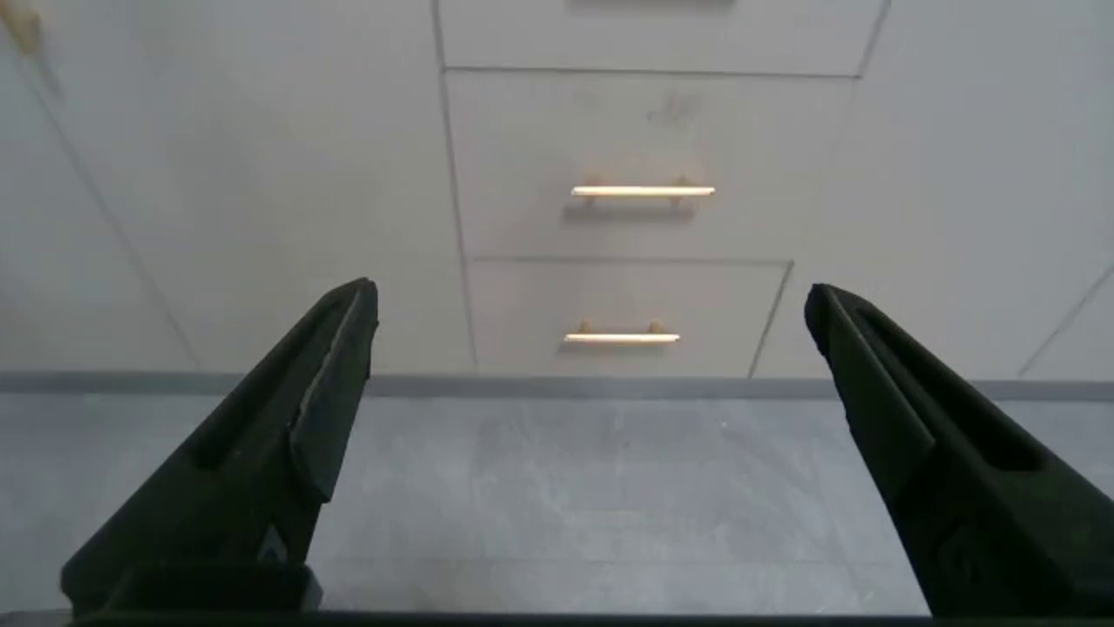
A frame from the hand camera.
(1) What's the physical length of the drawers at (x=521, y=166)?
A: 27.5 cm
B: 17.8 cm
C: 42.6 cm
D: 65.8 cm
Solution: C
(2) Say the depth of the drawers at (x=521, y=166).
A: 35.6 cm
B: 64.4 cm
Solution: B
